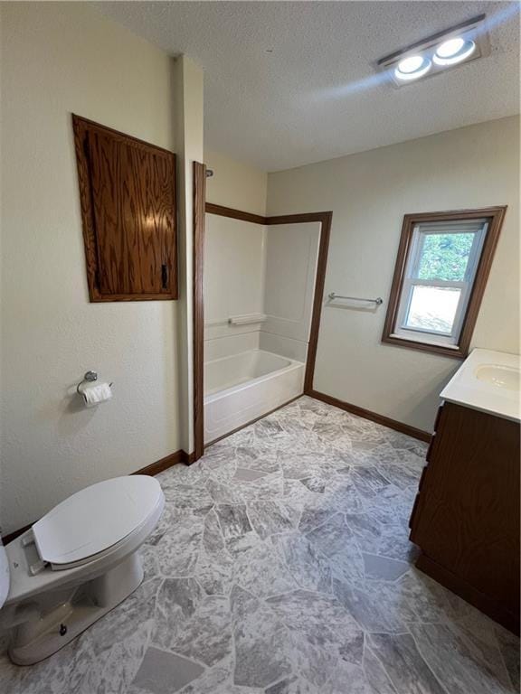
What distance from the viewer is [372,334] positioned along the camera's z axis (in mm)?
2543

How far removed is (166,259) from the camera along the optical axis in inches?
62.3

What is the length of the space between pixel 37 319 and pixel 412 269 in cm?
256

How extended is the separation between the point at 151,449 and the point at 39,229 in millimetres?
1348

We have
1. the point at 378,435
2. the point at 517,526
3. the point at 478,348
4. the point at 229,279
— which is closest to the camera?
the point at 517,526

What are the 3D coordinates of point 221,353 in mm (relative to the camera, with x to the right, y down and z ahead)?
(-440, 76, 3064)

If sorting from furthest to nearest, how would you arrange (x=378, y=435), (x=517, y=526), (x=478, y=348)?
1. (x=378, y=435)
2. (x=478, y=348)
3. (x=517, y=526)

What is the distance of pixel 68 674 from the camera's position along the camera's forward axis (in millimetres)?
935

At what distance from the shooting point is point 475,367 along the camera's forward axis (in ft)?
5.22

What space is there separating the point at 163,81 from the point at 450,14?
1.30m

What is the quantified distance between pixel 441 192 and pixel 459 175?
0.13 metres

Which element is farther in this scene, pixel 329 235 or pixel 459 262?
pixel 329 235

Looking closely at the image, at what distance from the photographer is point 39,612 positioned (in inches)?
39.4

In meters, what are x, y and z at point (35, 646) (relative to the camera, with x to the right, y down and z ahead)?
(-0.80, 1.07, 0.97)

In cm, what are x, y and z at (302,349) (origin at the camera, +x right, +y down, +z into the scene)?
(47, 3, 304)

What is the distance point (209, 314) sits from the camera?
112 inches

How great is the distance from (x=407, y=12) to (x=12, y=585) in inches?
98.8

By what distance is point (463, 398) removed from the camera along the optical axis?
1.11 m

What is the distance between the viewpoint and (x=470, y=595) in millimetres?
1200

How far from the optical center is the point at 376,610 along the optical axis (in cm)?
117

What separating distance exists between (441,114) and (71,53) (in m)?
2.05

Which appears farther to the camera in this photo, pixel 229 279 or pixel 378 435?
pixel 229 279

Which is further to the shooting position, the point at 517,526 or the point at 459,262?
the point at 459,262
